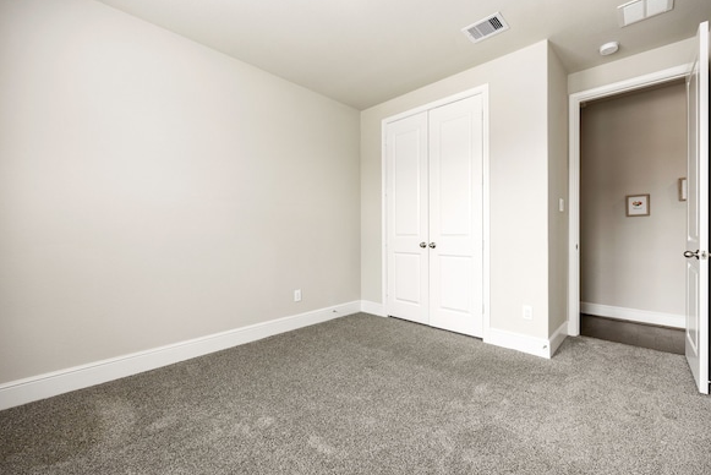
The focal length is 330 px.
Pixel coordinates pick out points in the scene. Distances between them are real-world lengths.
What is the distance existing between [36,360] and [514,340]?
361 cm

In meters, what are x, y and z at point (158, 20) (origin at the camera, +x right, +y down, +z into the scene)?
(-1.53, -1.70, 2.64)

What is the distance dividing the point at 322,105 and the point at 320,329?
262 cm

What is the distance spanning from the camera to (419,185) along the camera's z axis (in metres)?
3.82

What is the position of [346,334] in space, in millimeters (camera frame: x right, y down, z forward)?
(-82, 1015, 3484)

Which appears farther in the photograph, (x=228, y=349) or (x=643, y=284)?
(x=643, y=284)

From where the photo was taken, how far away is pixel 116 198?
8.33 feet

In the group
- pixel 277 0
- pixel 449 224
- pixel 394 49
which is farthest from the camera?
pixel 449 224

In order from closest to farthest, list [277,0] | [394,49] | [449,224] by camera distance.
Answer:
[277,0] → [394,49] → [449,224]

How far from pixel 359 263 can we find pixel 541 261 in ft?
7.44

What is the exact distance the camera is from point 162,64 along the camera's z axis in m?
2.76

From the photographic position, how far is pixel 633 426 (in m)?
1.78

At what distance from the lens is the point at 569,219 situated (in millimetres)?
3317

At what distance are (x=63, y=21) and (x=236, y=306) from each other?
8.10 feet

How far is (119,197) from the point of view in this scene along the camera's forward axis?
8.37 feet

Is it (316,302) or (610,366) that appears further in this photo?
(316,302)

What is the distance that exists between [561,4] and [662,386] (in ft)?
9.07

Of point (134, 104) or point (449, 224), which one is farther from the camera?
point (449, 224)

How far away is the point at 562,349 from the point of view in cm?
294

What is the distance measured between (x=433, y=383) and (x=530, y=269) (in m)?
1.37

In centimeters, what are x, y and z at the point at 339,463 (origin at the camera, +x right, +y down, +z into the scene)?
(-7, 105, 156)

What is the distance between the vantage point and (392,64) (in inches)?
128

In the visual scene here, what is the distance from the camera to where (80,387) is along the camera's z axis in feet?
7.84
